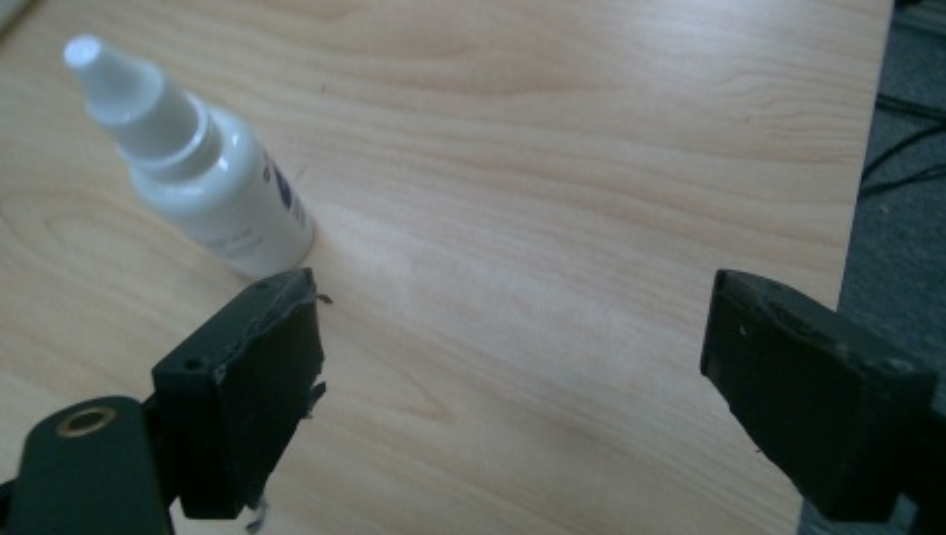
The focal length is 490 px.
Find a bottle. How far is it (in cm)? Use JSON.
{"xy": [201, 168], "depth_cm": 10.8}
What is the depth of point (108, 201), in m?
0.167
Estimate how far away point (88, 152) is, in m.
0.174
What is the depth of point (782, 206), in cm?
16.3
